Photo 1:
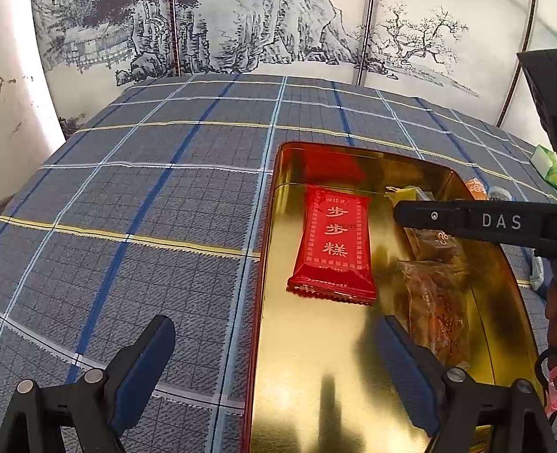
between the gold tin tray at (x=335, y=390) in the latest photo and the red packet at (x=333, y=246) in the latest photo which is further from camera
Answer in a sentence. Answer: My answer is the red packet.
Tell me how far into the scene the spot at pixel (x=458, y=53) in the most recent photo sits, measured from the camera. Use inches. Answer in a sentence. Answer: Its depth is about 20.7 in.
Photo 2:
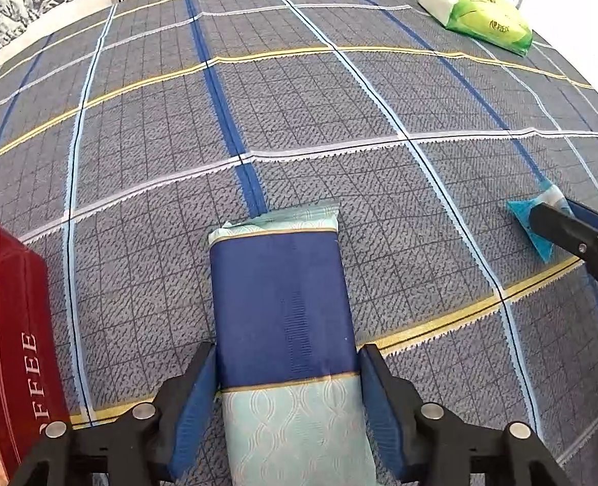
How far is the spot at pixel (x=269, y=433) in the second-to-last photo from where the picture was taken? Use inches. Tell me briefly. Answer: Somewhere near 4.7 in.
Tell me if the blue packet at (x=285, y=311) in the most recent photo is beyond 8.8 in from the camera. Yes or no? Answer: No.
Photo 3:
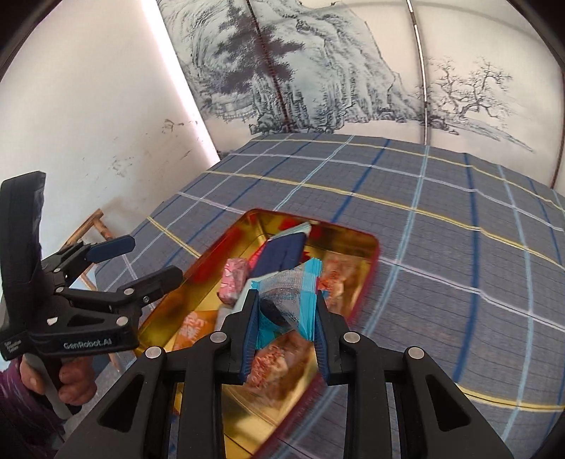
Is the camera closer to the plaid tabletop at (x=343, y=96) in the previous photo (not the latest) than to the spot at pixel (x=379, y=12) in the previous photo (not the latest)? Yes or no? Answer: Yes.
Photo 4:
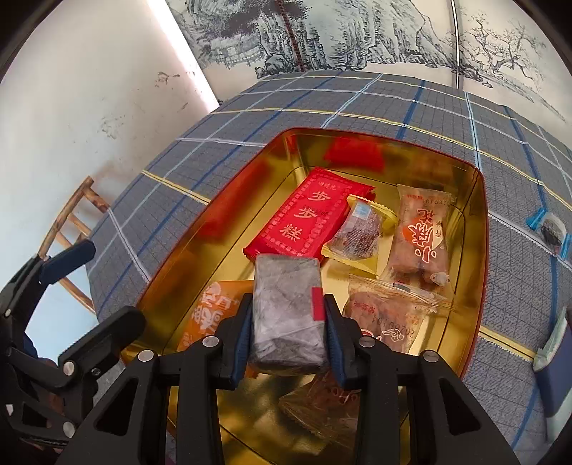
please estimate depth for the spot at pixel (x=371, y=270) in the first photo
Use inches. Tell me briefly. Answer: 7.9 in, roughly.
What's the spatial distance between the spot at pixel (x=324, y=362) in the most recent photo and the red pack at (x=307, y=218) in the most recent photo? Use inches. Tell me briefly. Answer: Roughly 4.2 in in a straight line.
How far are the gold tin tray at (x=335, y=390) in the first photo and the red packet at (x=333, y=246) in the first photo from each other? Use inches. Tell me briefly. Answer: Best guess: 4.0 in.
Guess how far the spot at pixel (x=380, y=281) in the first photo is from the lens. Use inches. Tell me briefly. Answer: Around 7.6 in.
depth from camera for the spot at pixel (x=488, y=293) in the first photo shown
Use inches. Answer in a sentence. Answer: The spot at pixel (x=488, y=293) in the first photo shown sits about 6.6 in away.
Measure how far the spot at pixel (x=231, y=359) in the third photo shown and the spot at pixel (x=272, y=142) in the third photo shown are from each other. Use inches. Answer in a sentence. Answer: I get 26.4 in.
